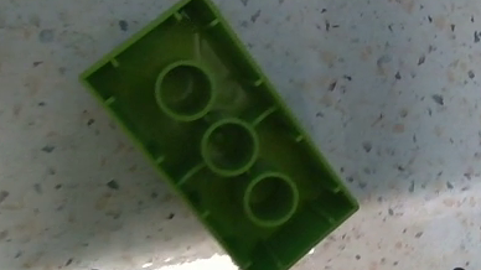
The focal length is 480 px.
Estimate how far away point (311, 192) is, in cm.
12.0
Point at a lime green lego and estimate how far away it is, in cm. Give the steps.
Location: (181, 86)
Edge pixels: (140, 33), (312, 247)
Size in pixels = sqrt((312 - 140)^2 + (247 - 33)^2) = 275 px
Physical size: about 6.3 cm
Depth = focal length * physical size / size in pixels = 480 * 6.3 / 275 = 11.0 cm
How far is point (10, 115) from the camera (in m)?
0.114
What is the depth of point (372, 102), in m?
0.140
